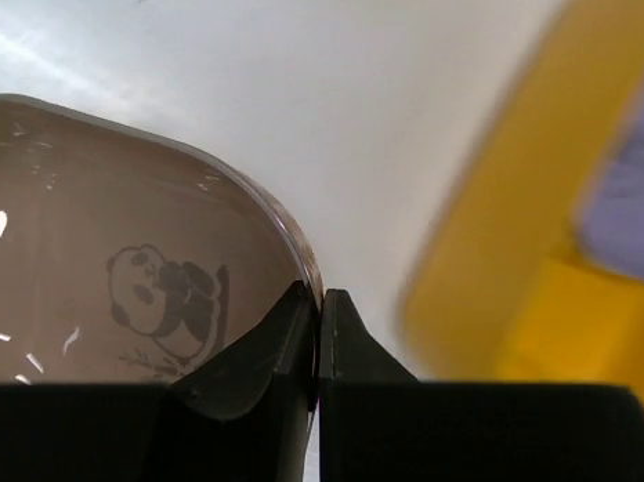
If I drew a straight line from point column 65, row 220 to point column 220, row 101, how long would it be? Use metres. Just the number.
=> 0.113
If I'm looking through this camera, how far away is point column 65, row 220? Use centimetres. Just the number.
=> 18.4
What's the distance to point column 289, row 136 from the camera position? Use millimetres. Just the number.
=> 285
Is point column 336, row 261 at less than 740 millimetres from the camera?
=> yes
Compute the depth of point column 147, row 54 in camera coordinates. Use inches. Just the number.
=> 10.1
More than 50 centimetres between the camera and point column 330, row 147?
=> no
